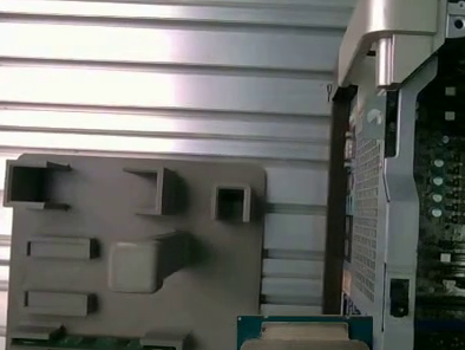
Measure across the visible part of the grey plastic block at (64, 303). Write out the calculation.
Physical size ≈ 6.0 cm
Edge pixels: (24, 301), (94, 305)
Size in the image = sqrt((94 - 24)^2 + (305 - 301)^2) = 70 px
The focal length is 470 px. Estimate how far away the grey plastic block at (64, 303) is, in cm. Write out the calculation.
Depth = focal length * physical size / size in the image = 470 * 6.0 / 70 = 40.3 cm
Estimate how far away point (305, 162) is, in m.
0.413
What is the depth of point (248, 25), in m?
0.416
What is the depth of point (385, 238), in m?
0.243
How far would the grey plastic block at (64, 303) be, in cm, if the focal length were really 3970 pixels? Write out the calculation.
Depth = focal length * physical size / size in the image = 3970 * 6.0 / 70 = 340.3 cm
